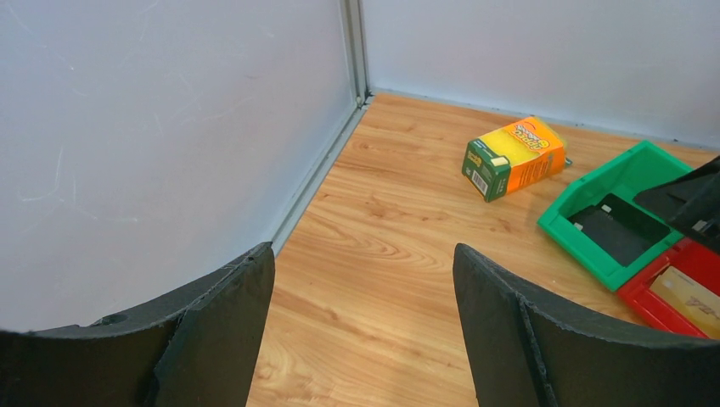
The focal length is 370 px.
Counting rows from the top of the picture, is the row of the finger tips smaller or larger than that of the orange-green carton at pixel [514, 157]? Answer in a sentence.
The row number is larger for the finger tips.
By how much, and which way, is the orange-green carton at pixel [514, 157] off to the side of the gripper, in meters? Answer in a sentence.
Relative to the jaws, the side-to-side position of the orange-green carton at pixel [514, 157] is 0.206 meters to the right.
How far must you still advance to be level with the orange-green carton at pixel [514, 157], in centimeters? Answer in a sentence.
The forward distance from the fingertips along the gripper's axis to the orange-green carton at pixel [514, 157] is 29.3 centimeters.
